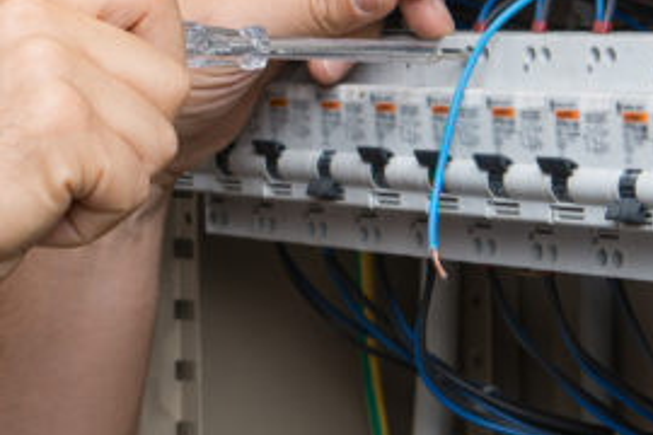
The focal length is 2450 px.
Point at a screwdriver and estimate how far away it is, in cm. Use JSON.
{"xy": [310, 49], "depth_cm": 82.9}
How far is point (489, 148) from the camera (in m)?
0.848
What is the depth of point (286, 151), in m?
0.927
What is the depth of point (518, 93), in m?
0.843
